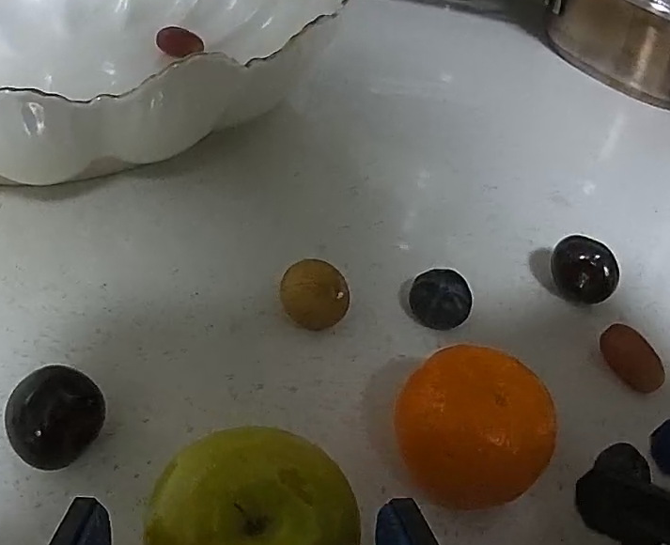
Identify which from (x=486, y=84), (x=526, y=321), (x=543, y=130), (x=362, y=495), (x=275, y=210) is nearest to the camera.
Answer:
(x=362, y=495)

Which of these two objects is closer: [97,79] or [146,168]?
[146,168]

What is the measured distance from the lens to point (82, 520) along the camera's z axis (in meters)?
0.090

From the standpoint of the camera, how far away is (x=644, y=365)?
0.194 m

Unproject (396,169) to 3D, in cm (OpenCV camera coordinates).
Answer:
(3.0, -5.0, 27.6)

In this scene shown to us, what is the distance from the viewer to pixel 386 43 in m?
0.403

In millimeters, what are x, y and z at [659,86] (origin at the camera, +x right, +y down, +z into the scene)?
(274, -162, 414)

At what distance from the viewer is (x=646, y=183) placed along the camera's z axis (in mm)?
320

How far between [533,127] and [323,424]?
25.3cm

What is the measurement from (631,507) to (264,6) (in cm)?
32.1

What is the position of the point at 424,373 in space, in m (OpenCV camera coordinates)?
(0.024, 0.027, 0.154)

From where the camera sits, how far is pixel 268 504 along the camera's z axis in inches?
4.11

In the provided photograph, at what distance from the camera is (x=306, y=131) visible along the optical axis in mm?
292

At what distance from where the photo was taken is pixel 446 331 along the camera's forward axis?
20.5cm

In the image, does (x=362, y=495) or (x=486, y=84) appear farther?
(x=486, y=84)

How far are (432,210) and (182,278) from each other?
116 millimetres

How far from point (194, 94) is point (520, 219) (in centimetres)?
15.5

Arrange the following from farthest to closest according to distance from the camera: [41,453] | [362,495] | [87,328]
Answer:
[87,328]
[362,495]
[41,453]

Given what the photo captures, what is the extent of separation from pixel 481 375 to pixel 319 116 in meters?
0.198

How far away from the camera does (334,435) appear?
168 mm

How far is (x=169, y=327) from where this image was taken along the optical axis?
189 millimetres

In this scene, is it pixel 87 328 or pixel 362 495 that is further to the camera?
pixel 87 328

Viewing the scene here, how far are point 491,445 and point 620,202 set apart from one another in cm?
21.5
